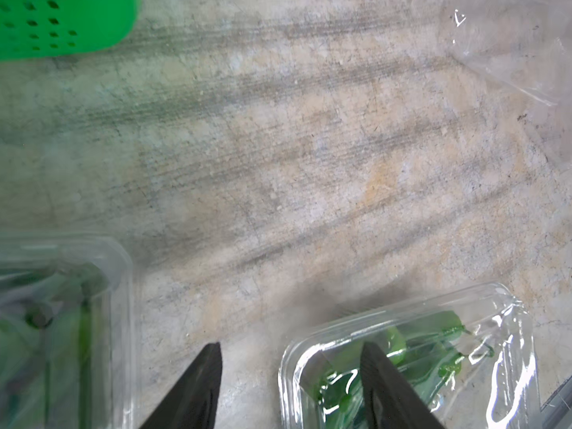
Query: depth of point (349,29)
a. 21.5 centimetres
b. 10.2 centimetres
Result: a
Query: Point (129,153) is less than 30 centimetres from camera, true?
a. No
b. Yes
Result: b
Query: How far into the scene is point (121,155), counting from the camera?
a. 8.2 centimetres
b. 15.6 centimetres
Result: b
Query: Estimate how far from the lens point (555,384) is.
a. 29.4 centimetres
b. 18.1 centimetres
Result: a
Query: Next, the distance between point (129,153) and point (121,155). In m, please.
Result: 0.004 metres
